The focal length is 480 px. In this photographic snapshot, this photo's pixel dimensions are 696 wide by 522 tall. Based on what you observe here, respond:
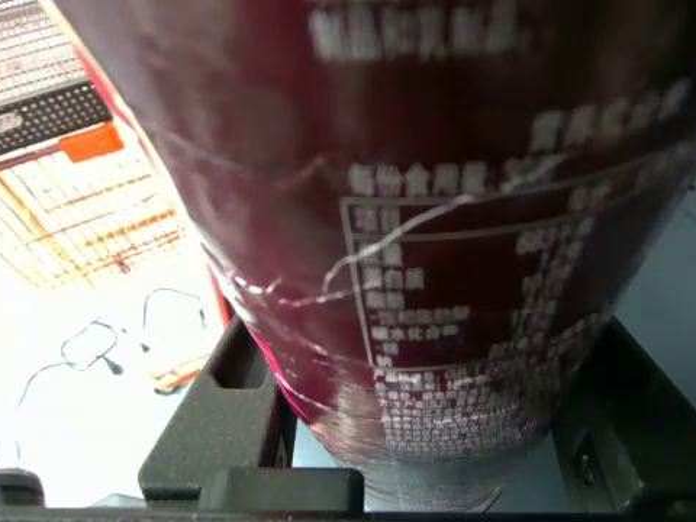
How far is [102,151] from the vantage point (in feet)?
2.329

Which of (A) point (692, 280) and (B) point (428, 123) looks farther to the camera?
(A) point (692, 280)

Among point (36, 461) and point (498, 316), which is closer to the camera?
point (498, 316)

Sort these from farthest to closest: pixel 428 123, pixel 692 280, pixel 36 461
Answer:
pixel 36 461 > pixel 692 280 > pixel 428 123

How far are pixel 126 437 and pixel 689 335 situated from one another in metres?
1.188

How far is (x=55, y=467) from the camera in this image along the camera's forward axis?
1149 millimetres

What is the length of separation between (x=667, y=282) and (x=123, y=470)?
1.164m

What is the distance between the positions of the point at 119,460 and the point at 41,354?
0.450m

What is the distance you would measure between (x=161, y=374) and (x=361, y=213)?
1250 millimetres

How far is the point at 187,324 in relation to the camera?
4.116 feet

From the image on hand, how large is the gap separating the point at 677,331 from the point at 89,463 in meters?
1.249

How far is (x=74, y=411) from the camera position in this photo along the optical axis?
1222 millimetres

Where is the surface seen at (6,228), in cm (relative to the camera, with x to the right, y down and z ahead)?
(-52.7, -5.1, 76.9)

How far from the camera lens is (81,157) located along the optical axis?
2.317 feet

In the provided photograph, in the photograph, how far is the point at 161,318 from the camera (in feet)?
4.256

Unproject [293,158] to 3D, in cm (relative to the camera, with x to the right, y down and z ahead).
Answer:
(-0.5, -0.9, 4.2)

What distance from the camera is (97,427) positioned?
1.175m

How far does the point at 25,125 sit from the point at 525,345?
75.4 centimetres

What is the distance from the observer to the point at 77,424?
1.198 m

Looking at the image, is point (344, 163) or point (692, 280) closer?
point (344, 163)

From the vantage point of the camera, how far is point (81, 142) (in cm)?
68.9

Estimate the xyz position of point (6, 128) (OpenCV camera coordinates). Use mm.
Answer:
(-437, -171, 636)

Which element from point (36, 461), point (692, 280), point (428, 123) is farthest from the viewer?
point (36, 461)
